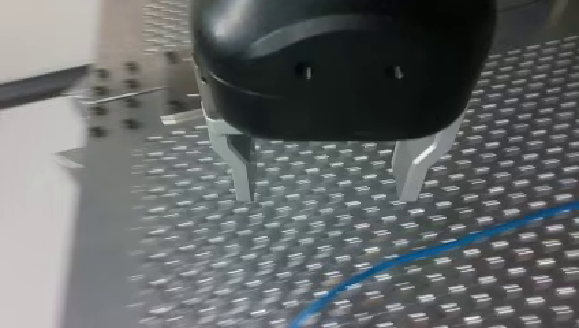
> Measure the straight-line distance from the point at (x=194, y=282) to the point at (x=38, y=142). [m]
0.260 metres
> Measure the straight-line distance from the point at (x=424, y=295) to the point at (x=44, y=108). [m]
0.436 metres
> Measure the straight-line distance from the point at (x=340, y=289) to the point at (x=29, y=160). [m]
0.324 metres
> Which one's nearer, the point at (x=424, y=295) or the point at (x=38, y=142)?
the point at (x=424, y=295)
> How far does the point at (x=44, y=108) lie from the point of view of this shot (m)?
0.460 metres
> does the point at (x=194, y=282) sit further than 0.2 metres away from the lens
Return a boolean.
true
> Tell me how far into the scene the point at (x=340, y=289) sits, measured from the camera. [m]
0.262 metres
